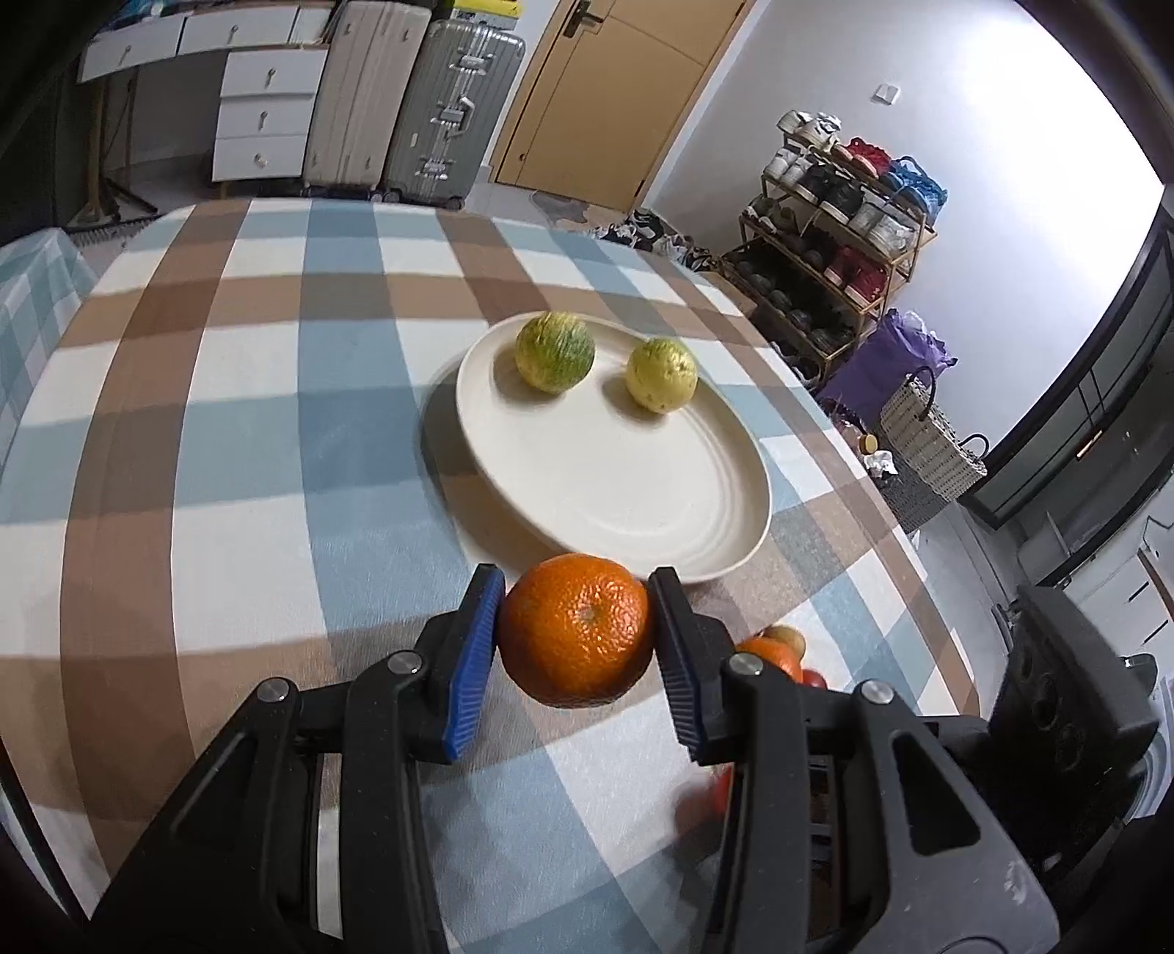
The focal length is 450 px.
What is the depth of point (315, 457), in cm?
18.8
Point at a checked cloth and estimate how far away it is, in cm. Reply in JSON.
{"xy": [243, 470], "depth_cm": 16.6}
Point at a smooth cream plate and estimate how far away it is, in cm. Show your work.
Position in the image: (632, 507)
Endpoints: (467, 352), (757, 547)
Apparent span = sqrt((757 - 467)^2 + (547 - 352)^2) = 349 px
Actual span ≈ 19.3 cm
Distance = focal length * actual span / apparent span = 450 * 19.3 / 349 = 24.9 cm
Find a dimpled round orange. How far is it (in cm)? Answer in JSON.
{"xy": [577, 641], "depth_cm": 9.3}
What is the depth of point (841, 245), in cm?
132.5
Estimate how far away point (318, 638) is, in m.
0.140
